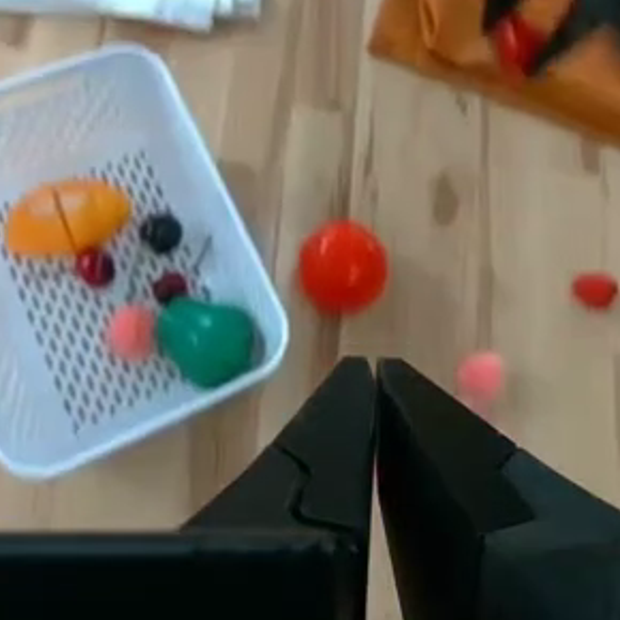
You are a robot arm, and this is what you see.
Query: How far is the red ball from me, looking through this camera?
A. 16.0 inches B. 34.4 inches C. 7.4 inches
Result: A
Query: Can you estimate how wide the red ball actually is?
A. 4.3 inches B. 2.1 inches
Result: B
